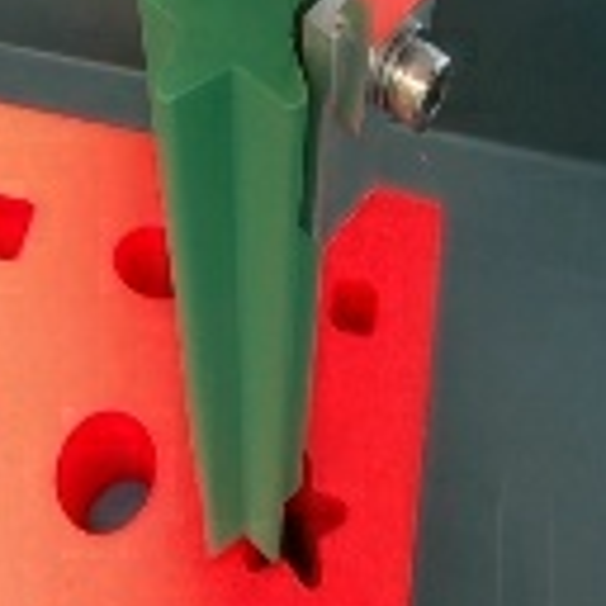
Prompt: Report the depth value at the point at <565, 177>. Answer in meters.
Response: 0.390

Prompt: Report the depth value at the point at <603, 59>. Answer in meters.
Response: 0.359

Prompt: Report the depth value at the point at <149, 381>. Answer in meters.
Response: 0.272

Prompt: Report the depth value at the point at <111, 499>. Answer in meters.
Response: 0.298

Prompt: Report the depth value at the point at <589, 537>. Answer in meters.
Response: 0.312

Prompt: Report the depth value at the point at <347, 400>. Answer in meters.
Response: 0.275

